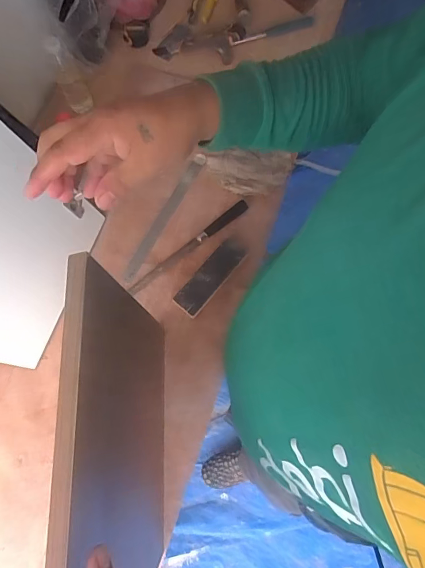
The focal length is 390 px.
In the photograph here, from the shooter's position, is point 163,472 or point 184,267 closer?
point 163,472

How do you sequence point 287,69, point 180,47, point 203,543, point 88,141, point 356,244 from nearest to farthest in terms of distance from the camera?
point 356,244 < point 88,141 < point 287,69 < point 180,47 < point 203,543

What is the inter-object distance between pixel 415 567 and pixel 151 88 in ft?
3.316

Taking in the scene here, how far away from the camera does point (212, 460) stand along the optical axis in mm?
1260

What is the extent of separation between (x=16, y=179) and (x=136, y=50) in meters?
0.517

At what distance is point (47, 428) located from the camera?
29.88 inches

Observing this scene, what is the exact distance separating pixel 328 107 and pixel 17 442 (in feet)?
2.540

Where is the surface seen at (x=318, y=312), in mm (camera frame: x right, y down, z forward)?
(73, 20, 270)

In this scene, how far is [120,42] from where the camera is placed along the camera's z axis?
96.8 cm

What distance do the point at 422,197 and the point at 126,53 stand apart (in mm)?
967

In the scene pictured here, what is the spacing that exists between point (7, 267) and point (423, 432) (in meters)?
0.737

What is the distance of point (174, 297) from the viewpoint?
0.798 metres

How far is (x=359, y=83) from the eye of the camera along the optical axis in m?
0.383

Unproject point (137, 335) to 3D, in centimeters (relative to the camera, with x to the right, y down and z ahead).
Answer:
(-14.7, 10.1, 77.1)

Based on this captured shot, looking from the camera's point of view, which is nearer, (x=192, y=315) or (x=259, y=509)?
(x=192, y=315)

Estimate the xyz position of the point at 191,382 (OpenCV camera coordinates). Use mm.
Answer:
(-41, 195, 781)

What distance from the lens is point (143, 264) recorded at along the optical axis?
0.831 meters

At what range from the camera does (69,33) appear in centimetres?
81.0

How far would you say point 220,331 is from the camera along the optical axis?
2.630ft

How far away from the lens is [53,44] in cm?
76.5

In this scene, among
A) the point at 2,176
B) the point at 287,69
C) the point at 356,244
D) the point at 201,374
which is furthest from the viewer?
the point at 201,374

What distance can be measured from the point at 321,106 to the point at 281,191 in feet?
1.544
